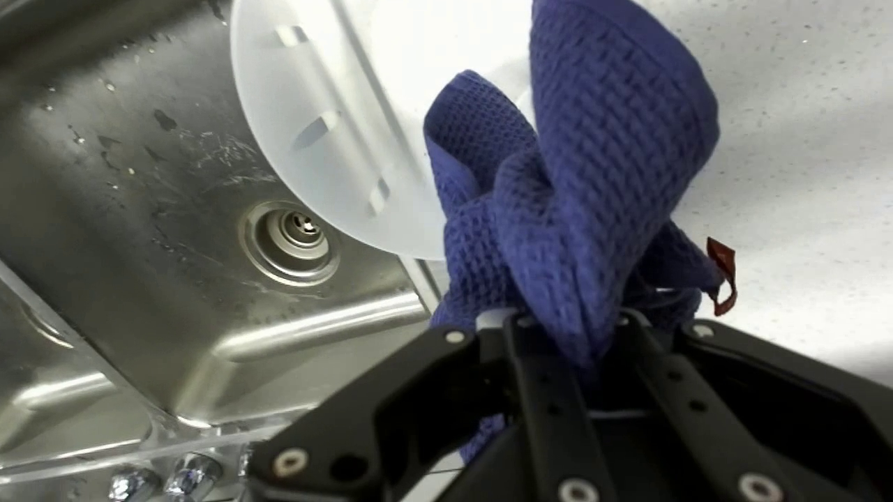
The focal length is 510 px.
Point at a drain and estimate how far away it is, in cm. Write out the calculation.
Location: (289, 248)
Endpoints: (246, 214), (330, 276)
Span in the image = sqrt((330 - 246)^2 + (276 - 214)^2) = 104 px
Physical span ≈ 11.4 cm
Distance = focal length * physical span / span in the image = 510 * 11.4 / 104 = 55.9 cm
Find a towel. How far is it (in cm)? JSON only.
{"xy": [568, 249], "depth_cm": 11.9}
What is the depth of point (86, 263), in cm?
55.2
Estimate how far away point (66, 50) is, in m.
0.469
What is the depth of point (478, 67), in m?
0.320
